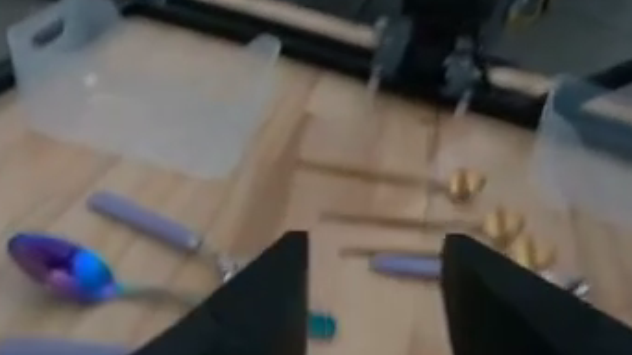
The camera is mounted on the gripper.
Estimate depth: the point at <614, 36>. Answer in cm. 406.0 cm
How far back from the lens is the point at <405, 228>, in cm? 49.6 cm
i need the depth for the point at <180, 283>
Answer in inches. 15.5 in
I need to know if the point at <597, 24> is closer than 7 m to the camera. Yep
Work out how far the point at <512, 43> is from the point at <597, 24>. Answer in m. 1.130 m
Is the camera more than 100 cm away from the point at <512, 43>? Yep
